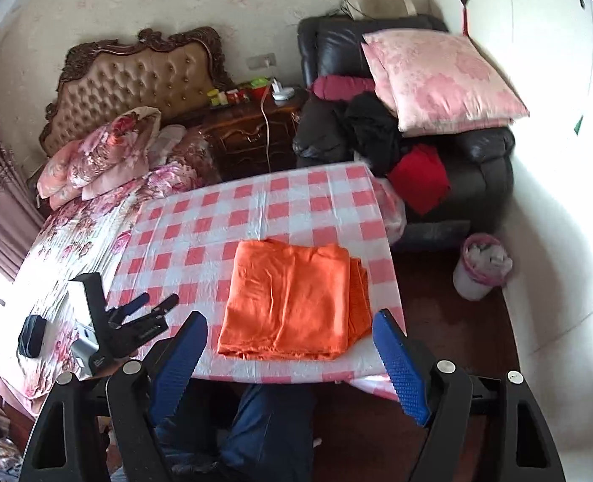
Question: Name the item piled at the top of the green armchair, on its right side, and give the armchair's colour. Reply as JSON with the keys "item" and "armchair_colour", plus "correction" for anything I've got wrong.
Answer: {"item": "pink floral pillow", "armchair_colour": "black", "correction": "The armchair is black, not green."}

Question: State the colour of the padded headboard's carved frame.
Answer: Dark brown

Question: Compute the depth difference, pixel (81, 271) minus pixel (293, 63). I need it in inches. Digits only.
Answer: -16

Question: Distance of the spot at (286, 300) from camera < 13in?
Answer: no

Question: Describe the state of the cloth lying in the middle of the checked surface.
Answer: The cloth is folded and lying flat.

